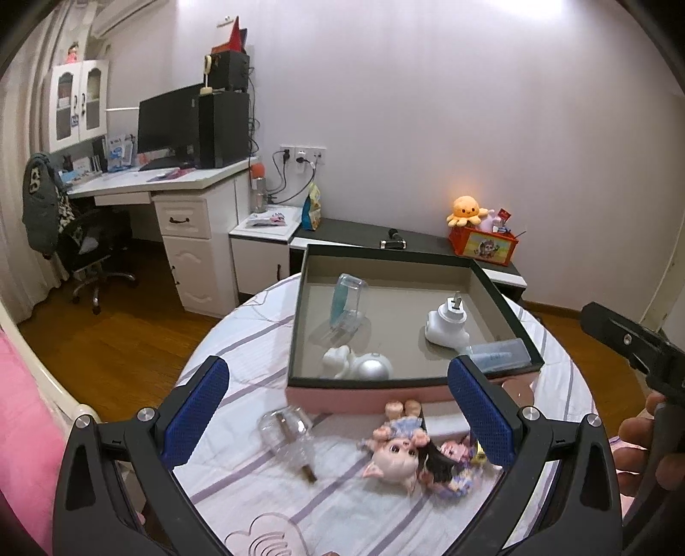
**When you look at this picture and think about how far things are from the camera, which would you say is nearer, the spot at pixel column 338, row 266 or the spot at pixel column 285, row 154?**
The spot at pixel column 338, row 266 is nearer the lens.

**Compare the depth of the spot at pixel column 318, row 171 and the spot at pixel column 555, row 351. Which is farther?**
I'd go with the spot at pixel column 318, row 171.

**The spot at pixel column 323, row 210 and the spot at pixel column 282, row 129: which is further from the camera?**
That would be the spot at pixel column 323, row 210.

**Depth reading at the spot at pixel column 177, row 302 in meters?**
1.34 metres, roughly.

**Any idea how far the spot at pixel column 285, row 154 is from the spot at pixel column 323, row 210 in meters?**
I'd say 0.38 metres.

